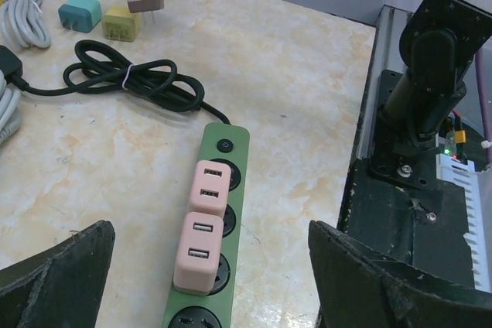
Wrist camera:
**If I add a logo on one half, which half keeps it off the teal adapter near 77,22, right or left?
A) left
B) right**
B

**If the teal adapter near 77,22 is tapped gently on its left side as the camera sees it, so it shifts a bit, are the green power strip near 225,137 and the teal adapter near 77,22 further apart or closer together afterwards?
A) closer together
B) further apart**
A

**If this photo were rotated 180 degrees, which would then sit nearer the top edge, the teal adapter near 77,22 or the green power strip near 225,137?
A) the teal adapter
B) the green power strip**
B

